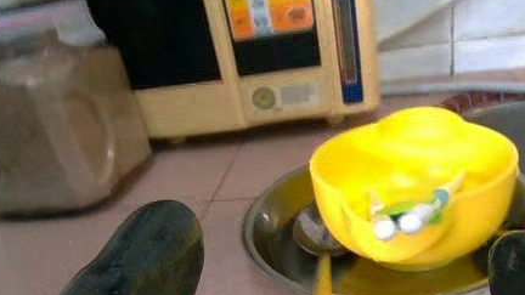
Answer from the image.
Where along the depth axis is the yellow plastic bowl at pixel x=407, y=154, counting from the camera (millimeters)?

Approximately 314 millimeters

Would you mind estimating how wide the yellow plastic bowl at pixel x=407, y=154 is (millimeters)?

Approximately 105 millimeters

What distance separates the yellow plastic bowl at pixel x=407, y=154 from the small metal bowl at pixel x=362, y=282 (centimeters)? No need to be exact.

Approximately 10 centimeters

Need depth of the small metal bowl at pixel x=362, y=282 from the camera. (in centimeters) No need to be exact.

Approximately 26 centimeters

